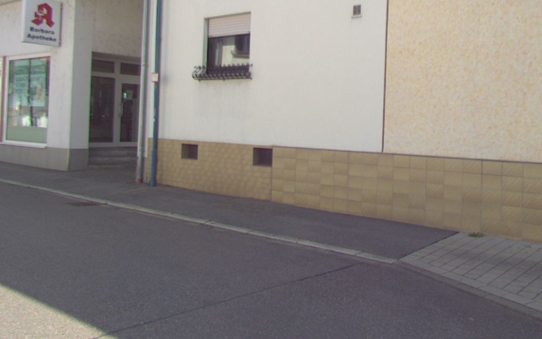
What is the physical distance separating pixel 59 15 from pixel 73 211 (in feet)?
27.1

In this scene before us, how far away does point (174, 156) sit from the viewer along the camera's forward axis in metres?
12.6

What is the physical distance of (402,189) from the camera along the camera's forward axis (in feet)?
27.7

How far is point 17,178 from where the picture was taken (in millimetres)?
15307

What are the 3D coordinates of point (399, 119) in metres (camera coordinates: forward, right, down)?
(8.48, 2.05, -0.76)

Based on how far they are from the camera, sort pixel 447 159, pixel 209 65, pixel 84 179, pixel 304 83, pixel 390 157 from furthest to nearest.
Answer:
1. pixel 84 179
2. pixel 209 65
3. pixel 304 83
4. pixel 390 157
5. pixel 447 159

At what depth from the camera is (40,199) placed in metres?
11.6

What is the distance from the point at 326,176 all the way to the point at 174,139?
445cm

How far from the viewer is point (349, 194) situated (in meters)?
9.15

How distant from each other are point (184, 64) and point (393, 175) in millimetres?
5866

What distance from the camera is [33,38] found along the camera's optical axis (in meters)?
15.9

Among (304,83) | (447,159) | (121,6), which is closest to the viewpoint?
(447,159)

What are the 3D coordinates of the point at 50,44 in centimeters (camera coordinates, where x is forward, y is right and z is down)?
(1620, -610, -345)

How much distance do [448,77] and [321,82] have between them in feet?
8.11

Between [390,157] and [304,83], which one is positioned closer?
[390,157]

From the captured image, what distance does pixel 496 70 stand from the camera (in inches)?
287

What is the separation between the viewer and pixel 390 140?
28.3 feet

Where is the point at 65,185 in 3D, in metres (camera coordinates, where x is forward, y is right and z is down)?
(13.66, -4.67, 0.32)

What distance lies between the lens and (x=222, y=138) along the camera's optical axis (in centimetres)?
1148

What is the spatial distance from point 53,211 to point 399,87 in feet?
20.7

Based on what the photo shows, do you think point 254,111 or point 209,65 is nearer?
point 254,111

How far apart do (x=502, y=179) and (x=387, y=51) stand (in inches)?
108

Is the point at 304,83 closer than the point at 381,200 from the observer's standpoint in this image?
No
